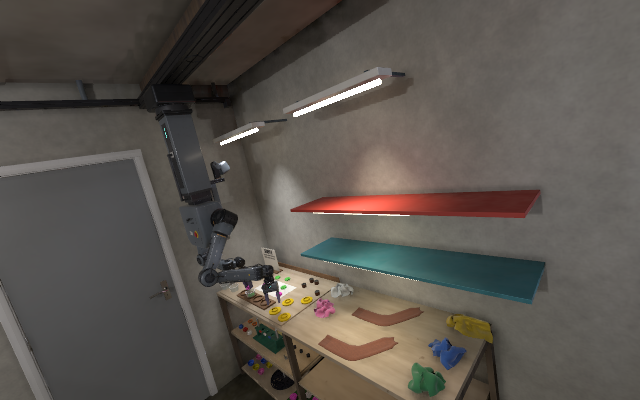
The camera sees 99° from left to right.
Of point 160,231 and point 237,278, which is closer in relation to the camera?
point 237,278

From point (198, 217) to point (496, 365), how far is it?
1.767 m

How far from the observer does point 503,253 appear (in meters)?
1.201

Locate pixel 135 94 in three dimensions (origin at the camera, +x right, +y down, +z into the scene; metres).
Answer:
(-1.309, -0.748, 1.941)

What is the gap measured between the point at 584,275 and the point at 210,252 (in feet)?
5.550

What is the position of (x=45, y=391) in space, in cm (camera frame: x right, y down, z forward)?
(-160.8, 112.2, 160.3)

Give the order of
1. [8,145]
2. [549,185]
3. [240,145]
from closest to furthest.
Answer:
[549,185]
[8,145]
[240,145]

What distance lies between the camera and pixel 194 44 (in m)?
1.167

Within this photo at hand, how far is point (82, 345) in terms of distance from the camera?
5.670 feet

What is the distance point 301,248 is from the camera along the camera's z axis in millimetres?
2279

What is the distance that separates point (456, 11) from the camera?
108.3cm

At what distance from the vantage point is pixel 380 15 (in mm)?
1298

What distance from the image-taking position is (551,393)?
121.7 centimetres

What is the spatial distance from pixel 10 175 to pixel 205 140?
113.4 centimetres

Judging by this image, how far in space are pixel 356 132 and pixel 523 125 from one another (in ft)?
2.578

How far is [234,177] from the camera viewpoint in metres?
2.443

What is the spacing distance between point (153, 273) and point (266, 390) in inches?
48.94

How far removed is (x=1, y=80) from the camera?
1.492 metres

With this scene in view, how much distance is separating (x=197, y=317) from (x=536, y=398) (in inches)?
86.67

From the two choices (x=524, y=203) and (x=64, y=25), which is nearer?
(x=524, y=203)

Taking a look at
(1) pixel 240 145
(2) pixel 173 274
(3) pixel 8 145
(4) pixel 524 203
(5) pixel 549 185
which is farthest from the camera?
(1) pixel 240 145

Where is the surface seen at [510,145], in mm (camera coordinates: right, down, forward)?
(750, -215, 1077)

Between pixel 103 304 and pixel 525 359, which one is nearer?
pixel 525 359
